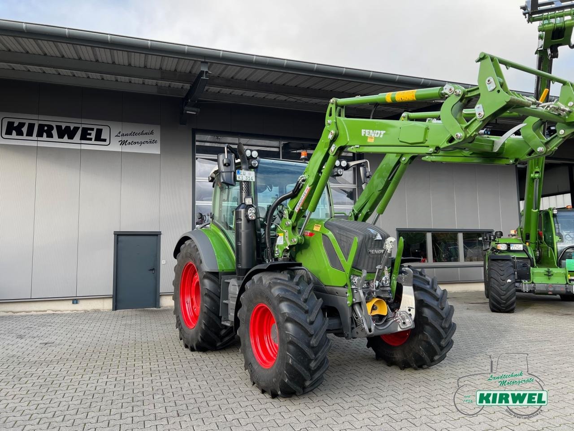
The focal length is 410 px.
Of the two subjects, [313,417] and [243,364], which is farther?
[243,364]

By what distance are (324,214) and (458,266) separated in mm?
8923

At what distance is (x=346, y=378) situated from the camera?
4414 millimetres

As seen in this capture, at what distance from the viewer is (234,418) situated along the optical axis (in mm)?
3412

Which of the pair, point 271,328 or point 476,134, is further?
point 271,328

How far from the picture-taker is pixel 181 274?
243 inches

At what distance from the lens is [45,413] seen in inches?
140

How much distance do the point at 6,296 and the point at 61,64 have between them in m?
4.91

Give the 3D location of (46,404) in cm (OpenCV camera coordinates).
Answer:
(-219, 172, 378)

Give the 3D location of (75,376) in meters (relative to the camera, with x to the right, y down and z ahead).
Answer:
(-2.33, 1.78, 4.57)

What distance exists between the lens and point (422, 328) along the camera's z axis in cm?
432

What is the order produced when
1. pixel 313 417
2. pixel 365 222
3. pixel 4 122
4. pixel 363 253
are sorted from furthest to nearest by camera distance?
pixel 4 122 → pixel 365 222 → pixel 363 253 → pixel 313 417

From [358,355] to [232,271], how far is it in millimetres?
1928

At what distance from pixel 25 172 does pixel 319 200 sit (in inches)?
293

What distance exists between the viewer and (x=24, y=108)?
9031 mm

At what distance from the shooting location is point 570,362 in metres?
5.03

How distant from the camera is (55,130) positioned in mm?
9195

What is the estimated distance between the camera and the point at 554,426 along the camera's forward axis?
3.21 meters

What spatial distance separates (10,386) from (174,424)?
218cm

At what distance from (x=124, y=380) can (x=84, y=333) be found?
3003 millimetres

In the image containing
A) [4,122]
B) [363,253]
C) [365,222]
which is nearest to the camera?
[363,253]

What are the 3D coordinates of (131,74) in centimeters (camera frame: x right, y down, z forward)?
(-328, -296, 872)

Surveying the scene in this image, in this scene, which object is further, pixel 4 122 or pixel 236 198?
pixel 4 122
